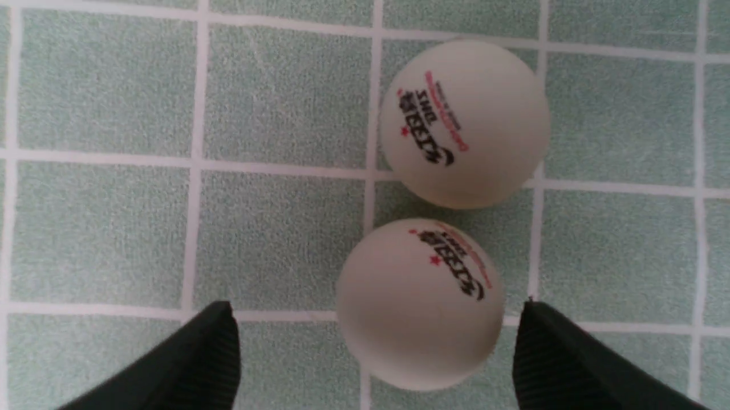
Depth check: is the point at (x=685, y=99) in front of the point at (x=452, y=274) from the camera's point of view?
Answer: no
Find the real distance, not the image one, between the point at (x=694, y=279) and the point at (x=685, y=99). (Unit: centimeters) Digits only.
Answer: 5.3
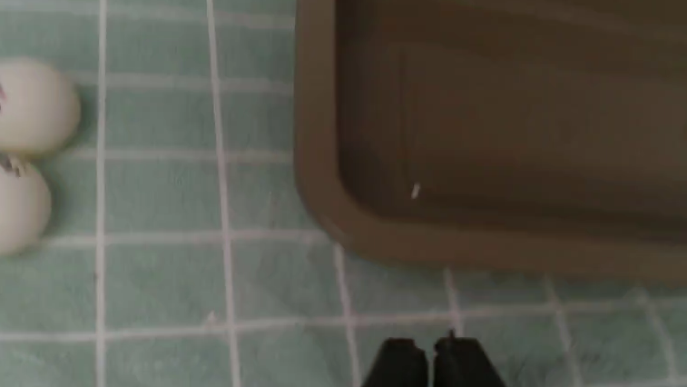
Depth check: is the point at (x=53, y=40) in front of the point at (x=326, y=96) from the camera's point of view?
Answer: no
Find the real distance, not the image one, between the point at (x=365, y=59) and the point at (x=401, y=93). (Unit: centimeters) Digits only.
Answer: 2.4
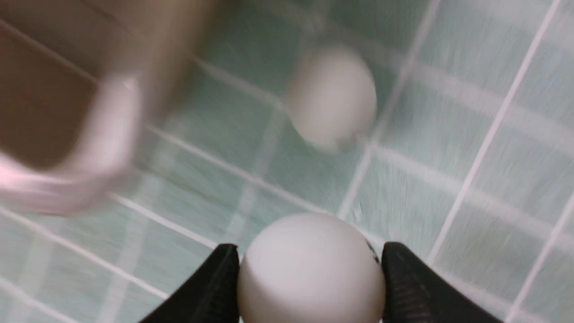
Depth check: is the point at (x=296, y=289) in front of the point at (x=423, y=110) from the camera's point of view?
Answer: yes
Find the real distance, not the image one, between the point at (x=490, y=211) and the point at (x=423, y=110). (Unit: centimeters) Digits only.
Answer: 6.1
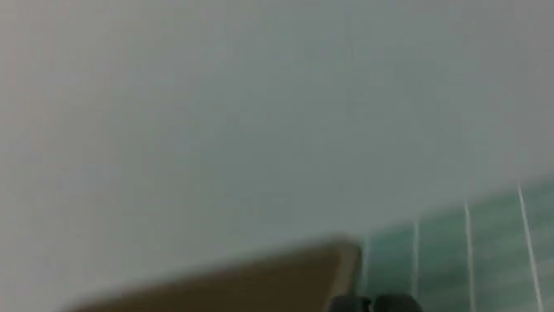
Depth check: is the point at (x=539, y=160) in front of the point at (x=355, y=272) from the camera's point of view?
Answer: no
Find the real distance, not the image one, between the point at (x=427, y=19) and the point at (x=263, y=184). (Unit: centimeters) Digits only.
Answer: 22.2
